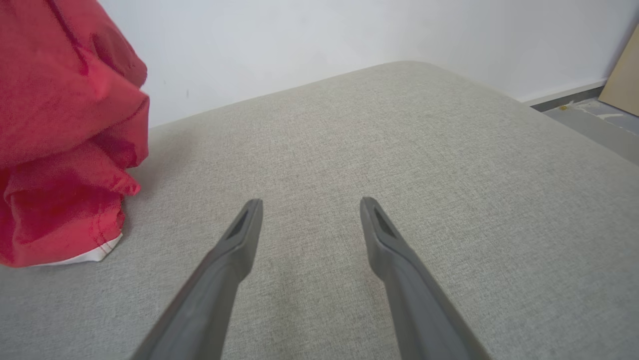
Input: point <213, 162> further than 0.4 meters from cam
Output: No.
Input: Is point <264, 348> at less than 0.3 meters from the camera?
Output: Yes.
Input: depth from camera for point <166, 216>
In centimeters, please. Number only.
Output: 22
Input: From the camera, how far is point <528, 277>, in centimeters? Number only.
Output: 14
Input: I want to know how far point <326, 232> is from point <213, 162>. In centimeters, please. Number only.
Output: 16
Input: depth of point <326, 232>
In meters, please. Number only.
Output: 0.18
